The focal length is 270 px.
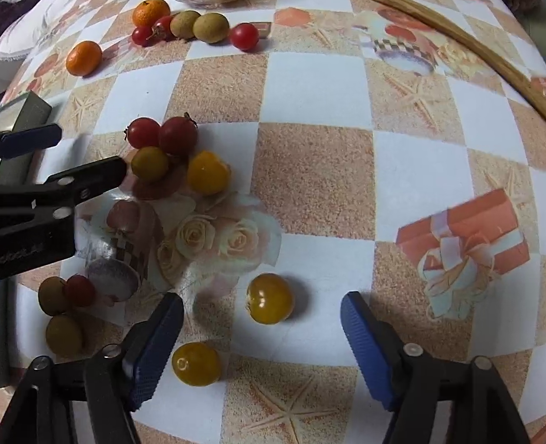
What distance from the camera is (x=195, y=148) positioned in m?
0.151

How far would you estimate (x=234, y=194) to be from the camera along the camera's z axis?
14.1 cm

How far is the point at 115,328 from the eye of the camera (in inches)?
5.13

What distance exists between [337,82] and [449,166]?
8.7 centimetres

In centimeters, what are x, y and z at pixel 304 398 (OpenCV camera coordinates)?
(1.7, 8.9, 11.3)

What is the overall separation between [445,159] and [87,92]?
0.291 meters

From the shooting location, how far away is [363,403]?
10.9 centimetres

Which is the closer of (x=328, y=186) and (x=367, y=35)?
(x=328, y=186)

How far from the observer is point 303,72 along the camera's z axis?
0.156 meters

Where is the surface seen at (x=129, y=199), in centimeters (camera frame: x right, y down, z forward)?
(-8.8, -1.5, 14.8)

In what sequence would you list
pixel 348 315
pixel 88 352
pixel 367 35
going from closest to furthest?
pixel 348 315 → pixel 88 352 → pixel 367 35

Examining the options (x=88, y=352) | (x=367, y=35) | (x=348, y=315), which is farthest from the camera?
(x=367, y=35)

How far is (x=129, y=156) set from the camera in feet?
0.511

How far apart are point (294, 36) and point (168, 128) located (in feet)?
0.392

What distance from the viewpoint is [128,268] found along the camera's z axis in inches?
5.42

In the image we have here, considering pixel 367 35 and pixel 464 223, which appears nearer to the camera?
pixel 464 223

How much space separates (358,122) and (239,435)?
0.189 meters

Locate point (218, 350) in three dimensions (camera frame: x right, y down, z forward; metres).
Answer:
(-0.028, 0.065, 0.123)

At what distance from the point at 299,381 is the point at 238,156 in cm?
12.4

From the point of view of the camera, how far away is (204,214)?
140 millimetres

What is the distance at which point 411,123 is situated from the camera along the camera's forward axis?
14.1 centimetres

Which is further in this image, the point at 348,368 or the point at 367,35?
the point at 367,35

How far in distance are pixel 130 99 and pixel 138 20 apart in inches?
3.66
